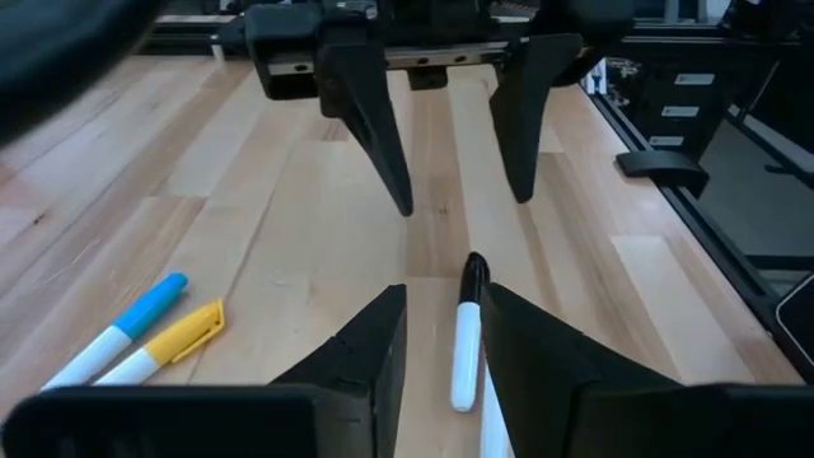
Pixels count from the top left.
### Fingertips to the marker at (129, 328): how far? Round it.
16 centimetres.

